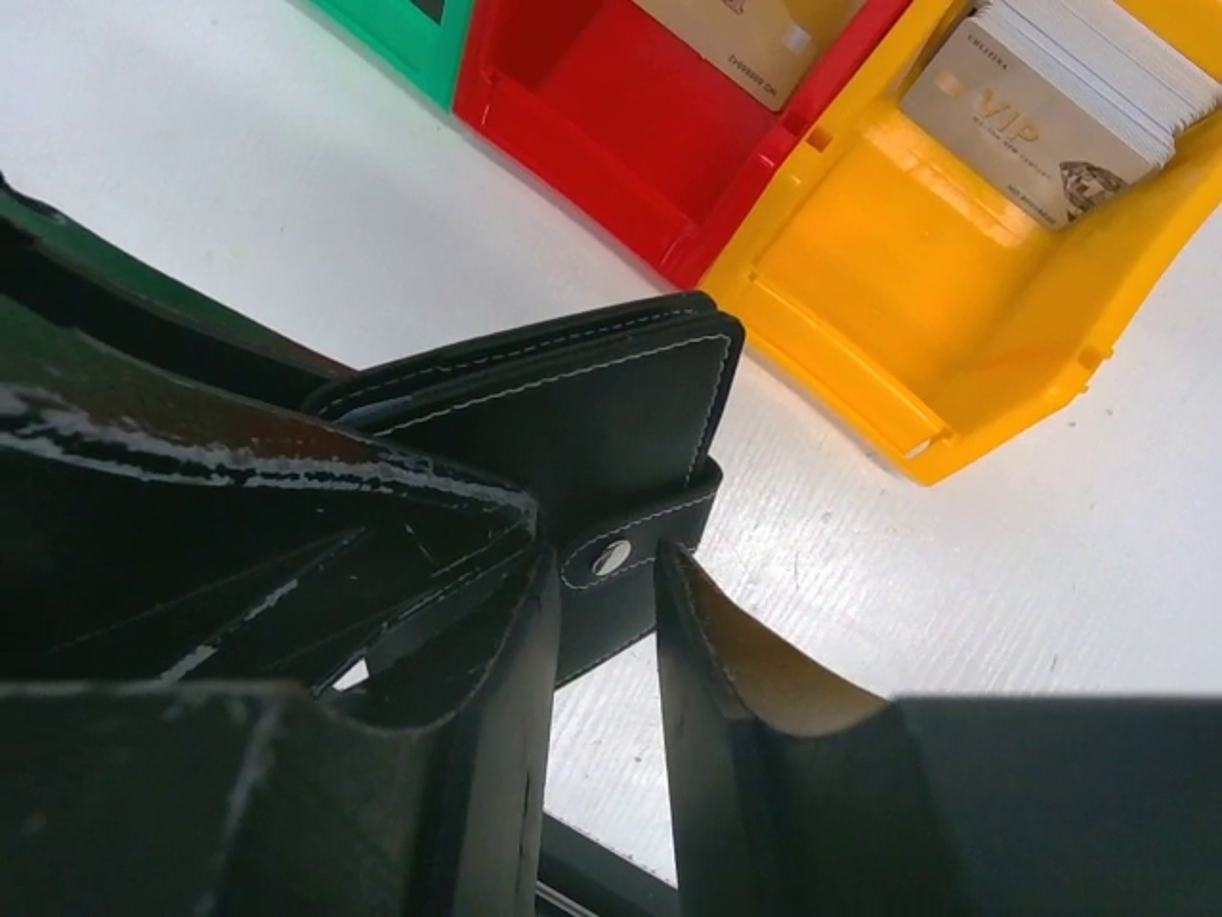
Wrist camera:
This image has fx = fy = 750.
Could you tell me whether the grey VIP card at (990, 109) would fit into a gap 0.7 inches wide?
no

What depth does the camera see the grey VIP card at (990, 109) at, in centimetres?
around 28.2 centimetres

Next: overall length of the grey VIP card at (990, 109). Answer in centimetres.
around 8.4 centimetres

